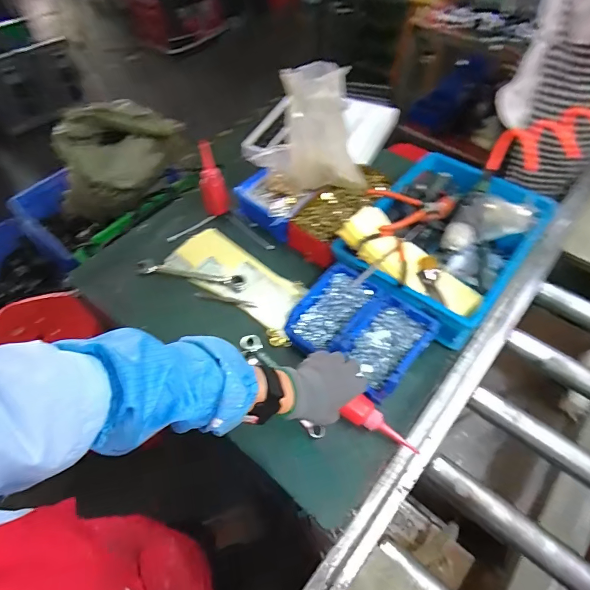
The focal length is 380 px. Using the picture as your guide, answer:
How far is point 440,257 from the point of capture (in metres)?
0.687

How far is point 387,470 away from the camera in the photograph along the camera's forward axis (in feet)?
1.878

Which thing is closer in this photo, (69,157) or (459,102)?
(69,157)

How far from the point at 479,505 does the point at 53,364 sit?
58.9 centimetres

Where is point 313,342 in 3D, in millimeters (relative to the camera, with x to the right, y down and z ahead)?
(31, 82, 648)

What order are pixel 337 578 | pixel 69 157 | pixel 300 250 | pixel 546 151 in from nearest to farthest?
pixel 337 578 → pixel 300 250 → pixel 546 151 → pixel 69 157

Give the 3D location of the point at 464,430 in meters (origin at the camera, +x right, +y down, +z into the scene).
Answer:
(0.535, 0.431, 1.208)

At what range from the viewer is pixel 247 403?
15.96 inches

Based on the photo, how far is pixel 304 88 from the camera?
2.069 feet

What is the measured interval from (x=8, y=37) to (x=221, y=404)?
8.823 ft

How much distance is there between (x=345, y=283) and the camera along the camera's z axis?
684 millimetres

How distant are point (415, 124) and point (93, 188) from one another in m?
1.379

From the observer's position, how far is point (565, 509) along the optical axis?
0.697 metres

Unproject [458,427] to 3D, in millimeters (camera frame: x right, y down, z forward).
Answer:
(521, 425, 1217)

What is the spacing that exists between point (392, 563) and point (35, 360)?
1.626 feet

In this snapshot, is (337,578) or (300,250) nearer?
(337,578)

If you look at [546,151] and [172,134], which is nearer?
[546,151]

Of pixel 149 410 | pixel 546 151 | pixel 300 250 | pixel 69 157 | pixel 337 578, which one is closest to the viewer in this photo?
pixel 149 410

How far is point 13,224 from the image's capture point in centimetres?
155.3

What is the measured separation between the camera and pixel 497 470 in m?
1.163

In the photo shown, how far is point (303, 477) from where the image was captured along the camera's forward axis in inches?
21.44

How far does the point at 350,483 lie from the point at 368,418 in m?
0.095

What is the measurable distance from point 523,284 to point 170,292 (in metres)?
0.701
